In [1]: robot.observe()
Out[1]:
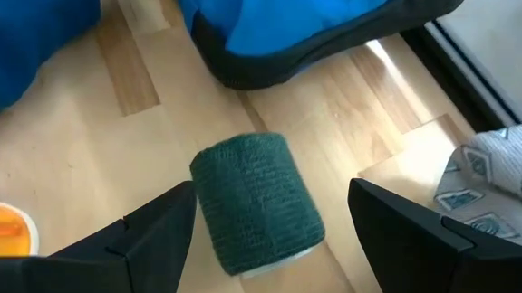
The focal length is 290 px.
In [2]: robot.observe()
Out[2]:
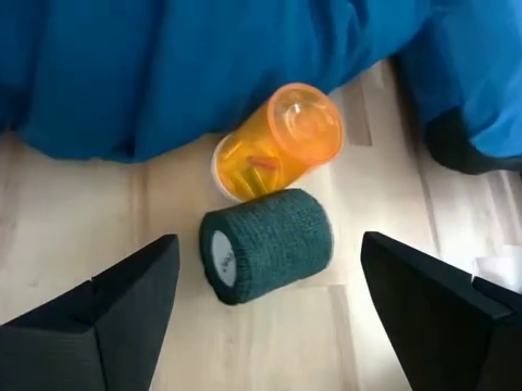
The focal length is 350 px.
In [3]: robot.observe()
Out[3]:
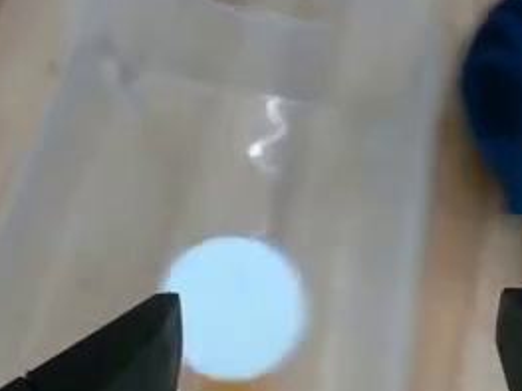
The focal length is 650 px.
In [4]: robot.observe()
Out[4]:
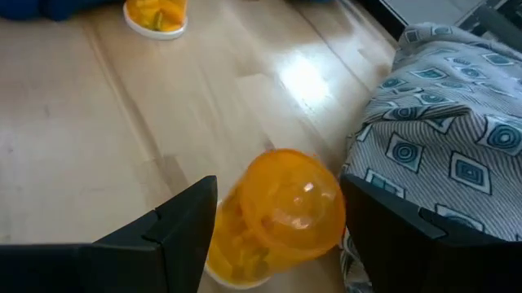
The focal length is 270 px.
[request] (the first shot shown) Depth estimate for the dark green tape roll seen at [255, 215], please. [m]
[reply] 0.114 m
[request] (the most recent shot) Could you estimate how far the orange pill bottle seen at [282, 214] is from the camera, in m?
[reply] 0.096 m
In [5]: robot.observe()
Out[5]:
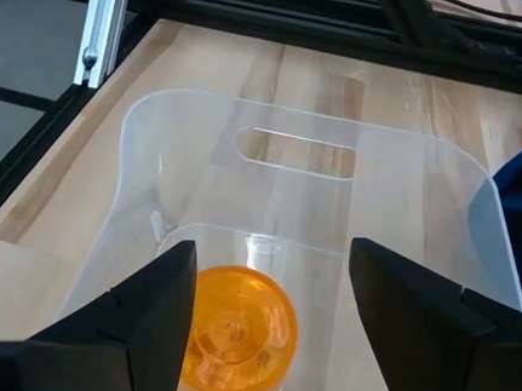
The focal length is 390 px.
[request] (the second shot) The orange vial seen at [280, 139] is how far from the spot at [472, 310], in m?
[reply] 0.098 m
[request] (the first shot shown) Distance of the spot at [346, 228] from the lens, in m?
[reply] 0.162 m
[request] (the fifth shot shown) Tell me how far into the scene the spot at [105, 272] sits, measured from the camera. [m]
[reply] 0.195 m
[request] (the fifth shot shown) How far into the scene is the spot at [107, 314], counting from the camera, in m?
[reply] 0.064 m
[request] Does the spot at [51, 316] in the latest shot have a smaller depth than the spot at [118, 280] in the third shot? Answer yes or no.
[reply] yes
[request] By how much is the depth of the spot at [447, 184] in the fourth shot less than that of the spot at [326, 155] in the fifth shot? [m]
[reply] 0.148 m
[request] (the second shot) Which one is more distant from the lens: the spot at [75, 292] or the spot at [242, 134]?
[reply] the spot at [242, 134]
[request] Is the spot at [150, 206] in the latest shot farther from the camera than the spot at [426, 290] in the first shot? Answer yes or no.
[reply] yes
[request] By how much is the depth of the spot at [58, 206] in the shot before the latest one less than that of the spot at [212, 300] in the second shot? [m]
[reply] 0.061 m
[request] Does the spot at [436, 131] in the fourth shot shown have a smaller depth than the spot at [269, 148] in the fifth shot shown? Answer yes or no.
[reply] yes
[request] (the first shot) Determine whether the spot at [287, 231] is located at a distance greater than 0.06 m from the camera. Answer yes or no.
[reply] yes
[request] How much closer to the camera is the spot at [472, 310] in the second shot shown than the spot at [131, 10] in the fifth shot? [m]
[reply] 0.283 m
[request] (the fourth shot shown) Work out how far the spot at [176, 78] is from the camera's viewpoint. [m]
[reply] 0.184 m
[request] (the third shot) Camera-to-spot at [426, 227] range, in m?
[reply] 0.295 m
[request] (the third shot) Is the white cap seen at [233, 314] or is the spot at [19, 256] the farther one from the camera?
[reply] the spot at [19, 256]
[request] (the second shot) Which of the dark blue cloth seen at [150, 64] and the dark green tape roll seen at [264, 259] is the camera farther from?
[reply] the dark green tape roll
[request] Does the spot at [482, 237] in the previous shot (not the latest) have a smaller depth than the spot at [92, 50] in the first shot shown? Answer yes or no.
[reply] yes
